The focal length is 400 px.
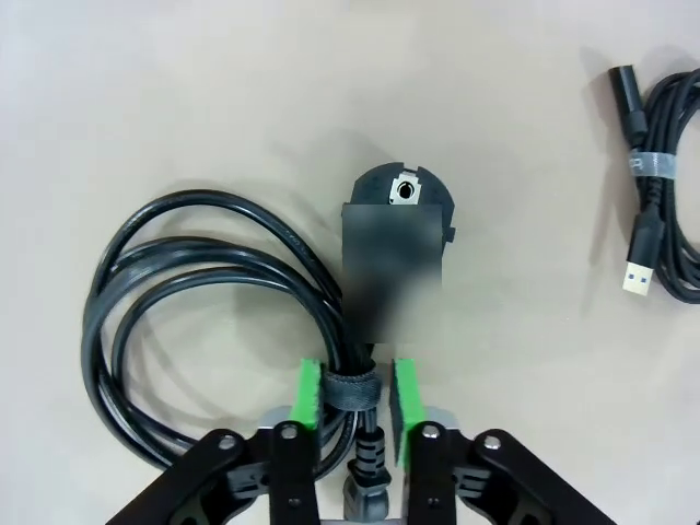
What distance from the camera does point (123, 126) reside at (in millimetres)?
135

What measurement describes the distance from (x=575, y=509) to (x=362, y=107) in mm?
142

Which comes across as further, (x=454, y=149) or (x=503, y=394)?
(x=503, y=394)

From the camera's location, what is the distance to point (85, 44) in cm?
12.3

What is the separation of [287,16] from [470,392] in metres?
0.176

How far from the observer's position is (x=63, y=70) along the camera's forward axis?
126 millimetres

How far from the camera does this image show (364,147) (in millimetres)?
141

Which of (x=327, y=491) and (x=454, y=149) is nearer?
(x=454, y=149)

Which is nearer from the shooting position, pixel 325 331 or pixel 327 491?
pixel 325 331

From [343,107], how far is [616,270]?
142mm

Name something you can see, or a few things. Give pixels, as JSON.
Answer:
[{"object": "power cable", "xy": [401, 195]}]

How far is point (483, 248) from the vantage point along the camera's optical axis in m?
0.152

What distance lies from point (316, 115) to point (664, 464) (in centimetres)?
32.2

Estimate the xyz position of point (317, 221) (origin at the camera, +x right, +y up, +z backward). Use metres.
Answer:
(-0.012, 0.019, -0.148)

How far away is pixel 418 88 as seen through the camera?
0.135 metres

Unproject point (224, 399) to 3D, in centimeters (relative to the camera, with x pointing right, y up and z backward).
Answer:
(-5.7, -5.8, -16.8)

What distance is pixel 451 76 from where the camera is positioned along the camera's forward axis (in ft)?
0.439

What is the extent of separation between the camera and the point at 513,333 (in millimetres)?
162
